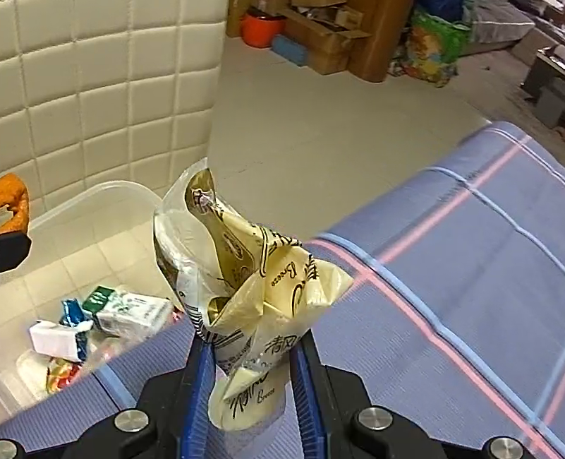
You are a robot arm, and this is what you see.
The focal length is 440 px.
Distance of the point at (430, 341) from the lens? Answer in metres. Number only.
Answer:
0.249
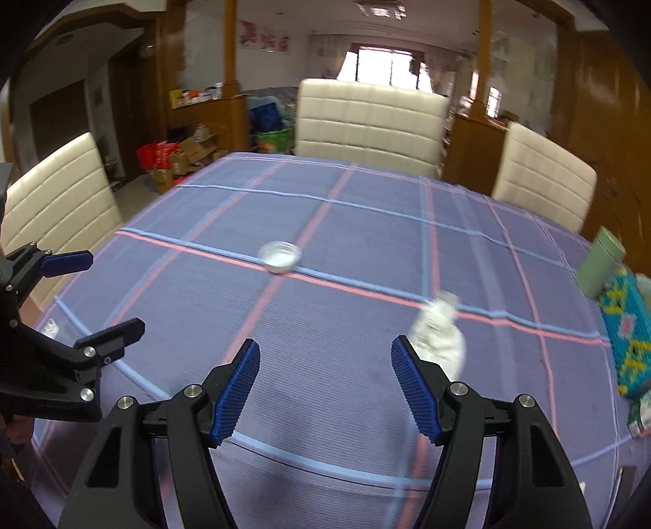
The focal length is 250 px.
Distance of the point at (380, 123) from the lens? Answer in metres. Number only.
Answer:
0.547
